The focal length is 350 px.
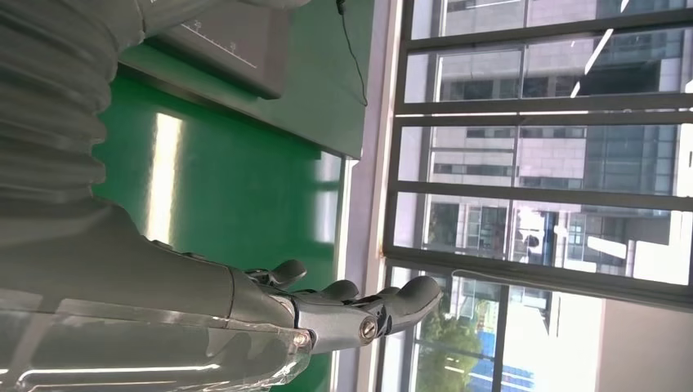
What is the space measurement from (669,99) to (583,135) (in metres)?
0.480

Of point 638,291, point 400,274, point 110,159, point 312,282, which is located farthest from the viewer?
point 400,274

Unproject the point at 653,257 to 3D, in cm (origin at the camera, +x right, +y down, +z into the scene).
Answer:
(185.2, 34.4, 209.3)

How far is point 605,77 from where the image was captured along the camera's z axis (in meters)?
2.317

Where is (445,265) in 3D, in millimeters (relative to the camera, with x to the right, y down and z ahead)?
(755, 485, 2643)

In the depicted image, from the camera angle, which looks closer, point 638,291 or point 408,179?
point 638,291

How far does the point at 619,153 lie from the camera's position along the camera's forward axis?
223.6 centimetres

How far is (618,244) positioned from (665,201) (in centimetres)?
35.9

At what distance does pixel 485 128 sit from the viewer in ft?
8.619

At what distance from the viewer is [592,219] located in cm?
226.6

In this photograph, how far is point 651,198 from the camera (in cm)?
213.2

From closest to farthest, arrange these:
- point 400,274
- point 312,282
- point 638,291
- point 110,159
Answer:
1. point 110,159
2. point 312,282
3. point 638,291
4. point 400,274

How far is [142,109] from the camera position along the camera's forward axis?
15.51 inches

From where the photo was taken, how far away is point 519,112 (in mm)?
2516

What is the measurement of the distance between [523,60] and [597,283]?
1.612 metres

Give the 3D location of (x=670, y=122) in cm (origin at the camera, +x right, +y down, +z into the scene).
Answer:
(198.8, -48.0, 213.1)

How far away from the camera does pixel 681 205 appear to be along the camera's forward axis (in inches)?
81.27

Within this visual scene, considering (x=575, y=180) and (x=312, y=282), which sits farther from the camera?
(x=575, y=180)

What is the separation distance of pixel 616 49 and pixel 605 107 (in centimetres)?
39.5

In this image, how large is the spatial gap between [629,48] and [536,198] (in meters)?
1.122

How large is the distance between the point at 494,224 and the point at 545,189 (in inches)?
16.33

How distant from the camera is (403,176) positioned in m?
2.885

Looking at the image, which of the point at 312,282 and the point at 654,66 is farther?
the point at 654,66
